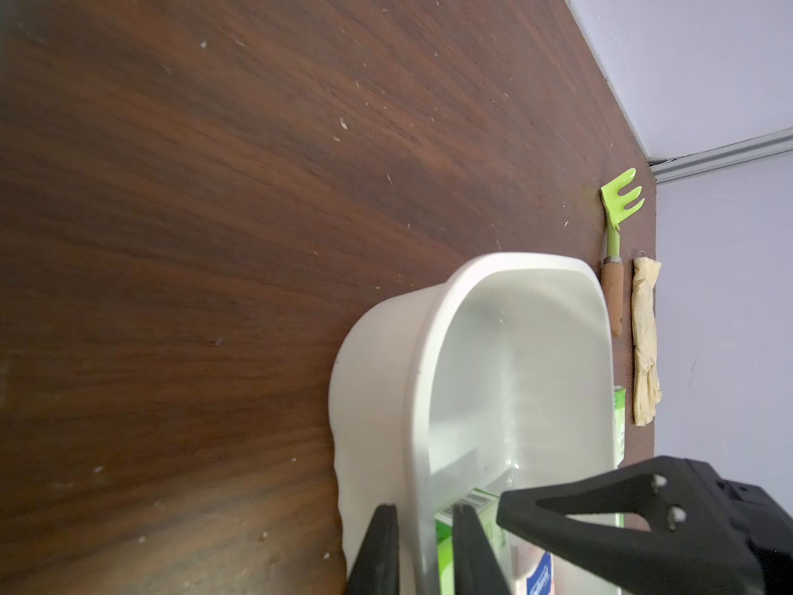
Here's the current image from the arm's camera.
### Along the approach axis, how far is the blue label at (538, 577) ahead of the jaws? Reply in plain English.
Along where the gripper points, the separation between its tips and the blue label at (538, 577) is 50 mm.

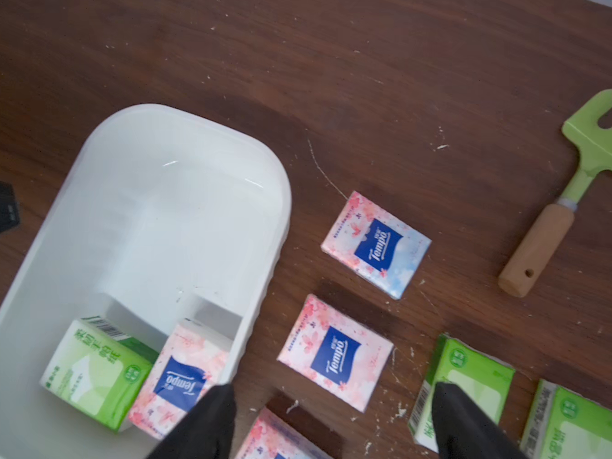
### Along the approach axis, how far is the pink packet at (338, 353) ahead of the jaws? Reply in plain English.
Along where the gripper points, the separation between its tips and the pink packet at (338, 353) is 106 mm.

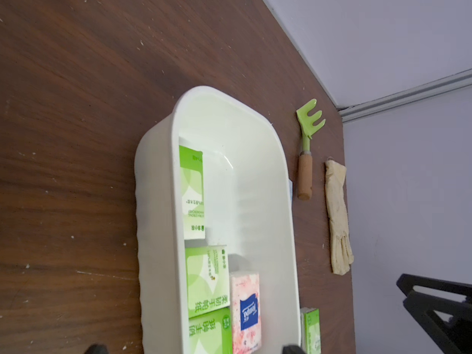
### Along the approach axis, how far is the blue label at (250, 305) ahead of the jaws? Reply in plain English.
Along where the gripper points, the separation between its tips and the blue label at (250, 305) is 123 mm.

